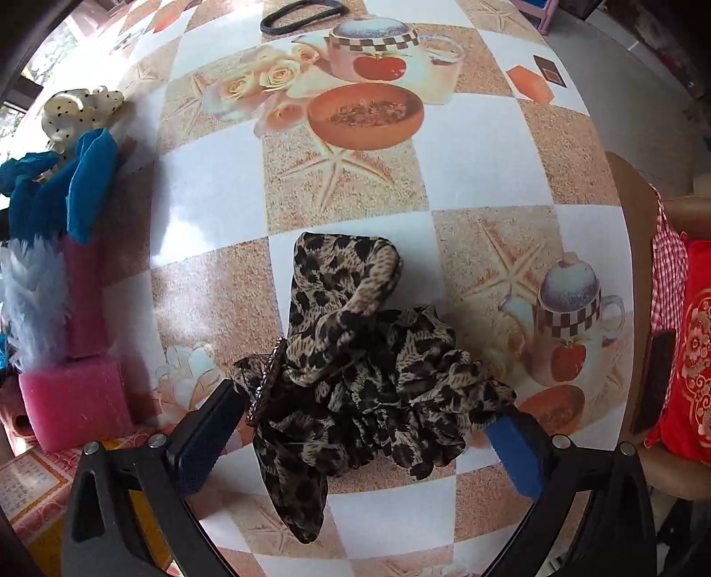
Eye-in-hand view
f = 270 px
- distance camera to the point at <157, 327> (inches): 4
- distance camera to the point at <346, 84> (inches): 3
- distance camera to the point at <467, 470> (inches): 4
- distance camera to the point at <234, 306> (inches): 4
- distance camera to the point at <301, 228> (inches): 4
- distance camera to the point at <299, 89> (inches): 4
